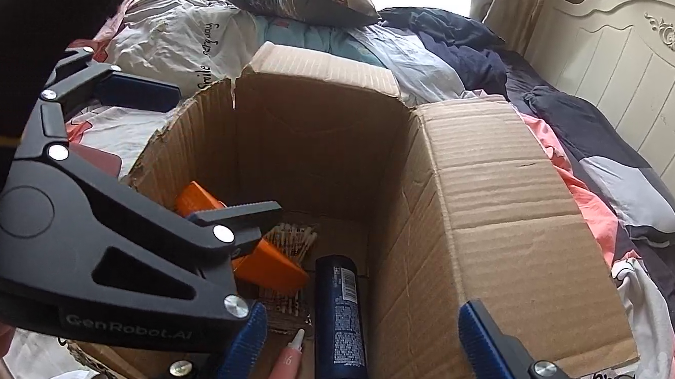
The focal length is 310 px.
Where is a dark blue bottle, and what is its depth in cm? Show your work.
Location: (340, 324)
Opposite edges: (314, 332), (362, 331)
Span in the image = √((362 - 314)² + (332 - 331)²) = 48 px
Real span ≈ 3.9 cm
Distance from the camera = focal length × real span / span in the image = 310 × 3.9 / 48 = 25.2 cm
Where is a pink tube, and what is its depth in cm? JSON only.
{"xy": [280, 377], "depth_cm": 21.2}
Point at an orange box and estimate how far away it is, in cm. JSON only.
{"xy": [273, 268], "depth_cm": 22.5}
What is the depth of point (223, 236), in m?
0.10
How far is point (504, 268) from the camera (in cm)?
13.3
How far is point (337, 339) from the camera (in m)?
0.23
